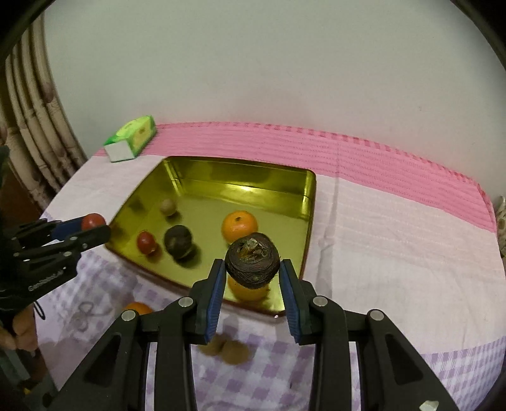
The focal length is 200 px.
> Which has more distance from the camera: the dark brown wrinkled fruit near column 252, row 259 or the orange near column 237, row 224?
orange
